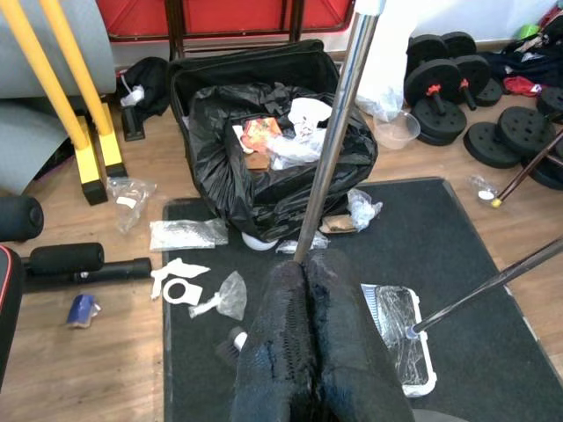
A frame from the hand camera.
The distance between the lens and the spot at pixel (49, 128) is 951 mm.
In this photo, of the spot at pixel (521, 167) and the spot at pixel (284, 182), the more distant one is the spot at pixel (521, 167).
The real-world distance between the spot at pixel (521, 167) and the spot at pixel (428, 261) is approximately 620 mm.
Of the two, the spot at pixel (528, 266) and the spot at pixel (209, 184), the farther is the spot at pixel (209, 184).
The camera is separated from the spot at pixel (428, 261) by 1033 mm.
